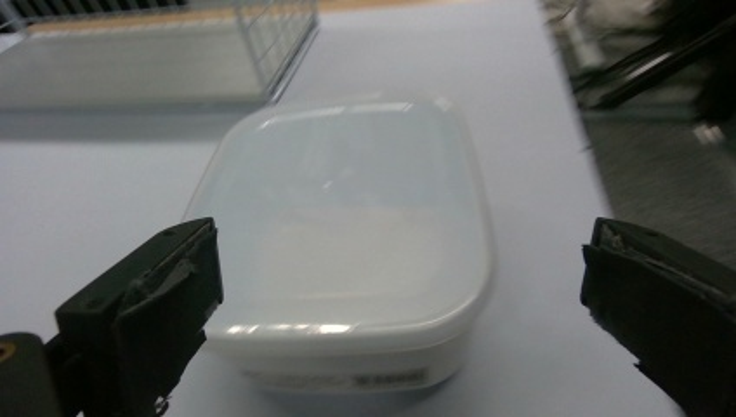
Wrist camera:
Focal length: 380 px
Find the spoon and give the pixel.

This photo doesn't show any spoon.

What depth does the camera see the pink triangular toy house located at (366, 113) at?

I don't see any pink triangular toy house in this image.

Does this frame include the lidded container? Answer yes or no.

yes

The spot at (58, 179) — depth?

11.5 inches

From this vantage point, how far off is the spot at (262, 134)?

11.5 inches

